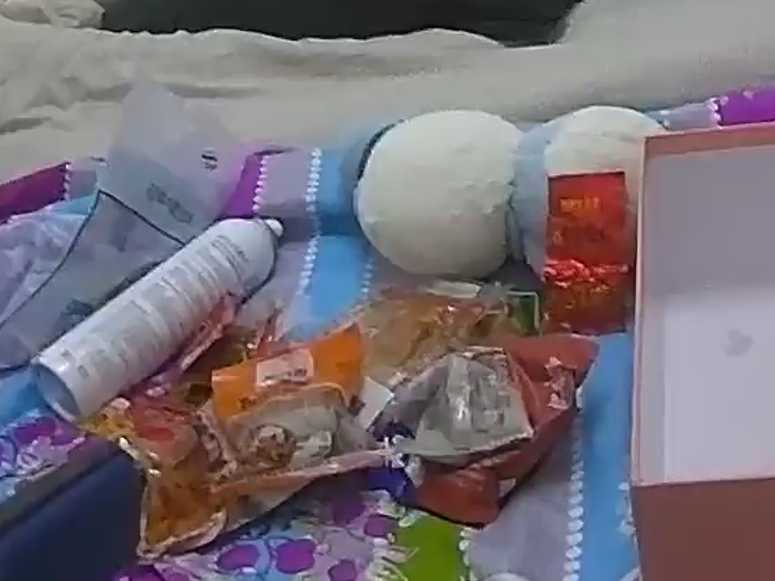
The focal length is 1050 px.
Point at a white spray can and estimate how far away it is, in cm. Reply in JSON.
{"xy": [166, 315], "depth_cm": 70.6}
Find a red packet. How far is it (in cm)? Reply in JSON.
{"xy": [583, 244], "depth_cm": 66.4}
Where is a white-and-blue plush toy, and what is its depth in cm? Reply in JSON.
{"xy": [461, 188], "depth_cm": 69.9}
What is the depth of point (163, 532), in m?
0.546
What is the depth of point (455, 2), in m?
1.017
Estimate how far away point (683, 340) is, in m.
0.642
